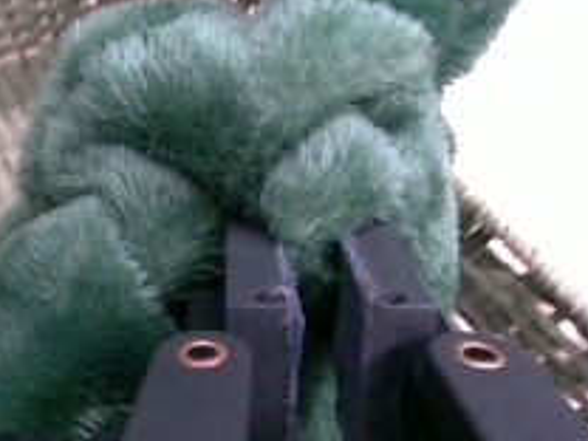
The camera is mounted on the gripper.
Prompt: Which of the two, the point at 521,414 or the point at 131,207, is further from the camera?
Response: the point at 131,207

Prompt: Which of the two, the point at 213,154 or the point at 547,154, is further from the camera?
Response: the point at 547,154

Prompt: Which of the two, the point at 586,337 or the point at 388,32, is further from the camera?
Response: the point at 586,337

